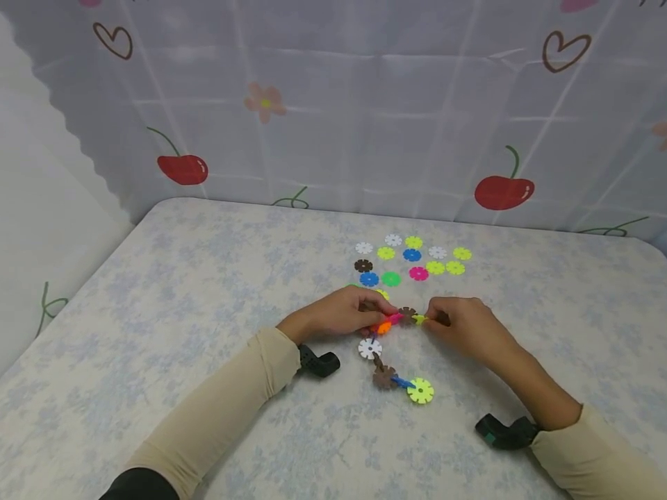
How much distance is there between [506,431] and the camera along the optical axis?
1.208 ft

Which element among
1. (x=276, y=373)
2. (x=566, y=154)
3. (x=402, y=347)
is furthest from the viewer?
(x=566, y=154)

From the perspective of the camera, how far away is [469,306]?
1.402ft

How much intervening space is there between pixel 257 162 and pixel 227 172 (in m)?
0.079

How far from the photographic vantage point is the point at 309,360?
0.424 metres

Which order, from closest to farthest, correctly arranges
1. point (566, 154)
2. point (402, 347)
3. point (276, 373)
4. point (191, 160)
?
point (276, 373), point (402, 347), point (566, 154), point (191, 160)

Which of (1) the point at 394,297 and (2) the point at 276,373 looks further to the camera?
(1) the point at 394,297

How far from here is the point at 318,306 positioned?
45.6 cm

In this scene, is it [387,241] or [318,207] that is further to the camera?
[318,207]

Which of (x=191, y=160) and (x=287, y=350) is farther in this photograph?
(x=191, y=160)

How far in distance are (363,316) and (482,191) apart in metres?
0.355

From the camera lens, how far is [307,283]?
1.847ft

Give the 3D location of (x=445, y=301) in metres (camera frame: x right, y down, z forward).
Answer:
(0.149, 0.076, 0.446)

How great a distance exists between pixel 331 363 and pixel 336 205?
366 mm

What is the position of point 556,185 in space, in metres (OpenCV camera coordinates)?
(0.383, -0.124, 0.575)

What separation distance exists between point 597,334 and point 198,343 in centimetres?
58.4

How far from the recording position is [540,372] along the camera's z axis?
1.203ft

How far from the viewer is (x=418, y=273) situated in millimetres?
574

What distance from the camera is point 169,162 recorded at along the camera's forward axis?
0.656 m

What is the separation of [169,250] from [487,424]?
579mm

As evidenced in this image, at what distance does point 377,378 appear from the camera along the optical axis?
0.434 meters

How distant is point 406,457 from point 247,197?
1.888ft

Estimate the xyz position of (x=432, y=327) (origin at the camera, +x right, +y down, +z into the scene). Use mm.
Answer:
(139, 121, 466)
